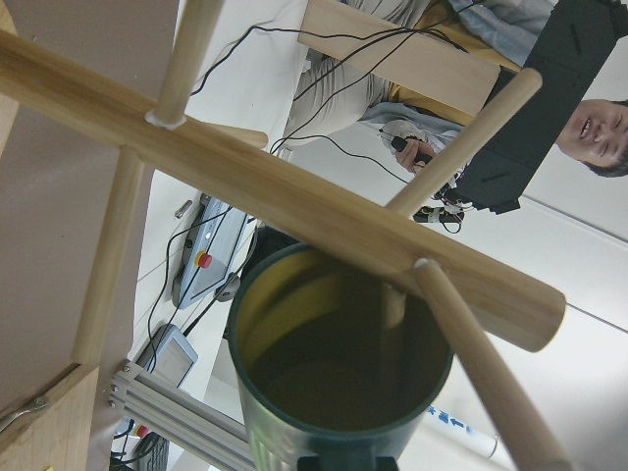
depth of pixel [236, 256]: 122 centimetres
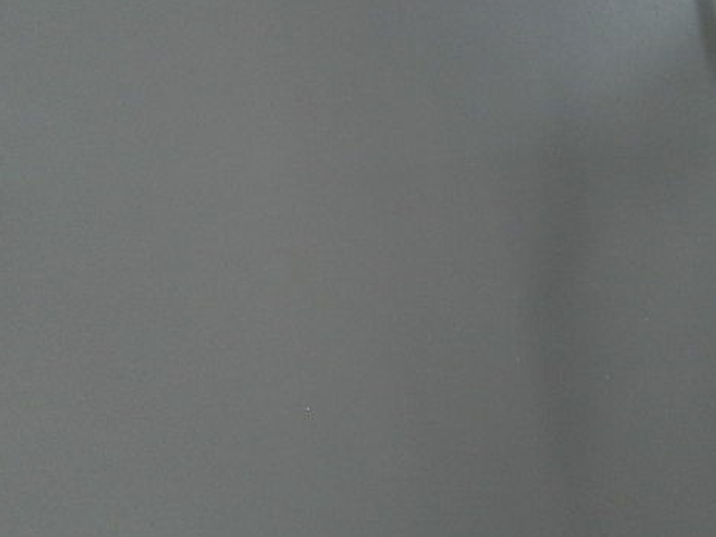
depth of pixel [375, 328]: 40 centimetres
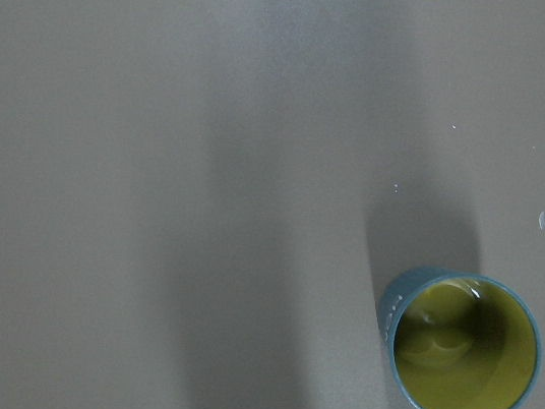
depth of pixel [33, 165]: 40 centimetres
